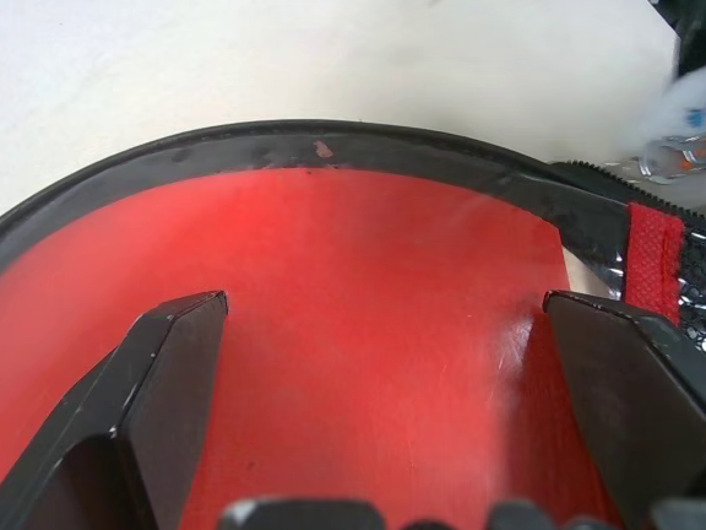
Prompt: From this vantage point, how far off is the spot at pixel (446,184), in inches? Answer in JSON.
Response: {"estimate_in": 5.2}

Prompt: Any idea how far the spot at pixel (280,258) is from the spot at pixel (504,490), in inches? Answer in JSON.
Response: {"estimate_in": 2.8}

Prompt: I want to know how far the spot at pixel (504,490) is from the camera. Use inches. Answer in JSON.
Response: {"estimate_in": 3.4}

Prompt: How much extra depth does the spot at pixel (376,238) have over the spot at pixel (685,360), in inches? Answer in JSON.
Response: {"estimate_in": 2.2}

Prompt: which one is more distant the spot at pixel (280,258) or the spot at pixel (115,43)
Answer in JSON.
Response: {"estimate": "spot at pixel (115,43)"}

Prompt: What's the distance to the spot at pixel (141,337) from the camera position, in inches? Answer in JSON.
Response: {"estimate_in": 2.8}

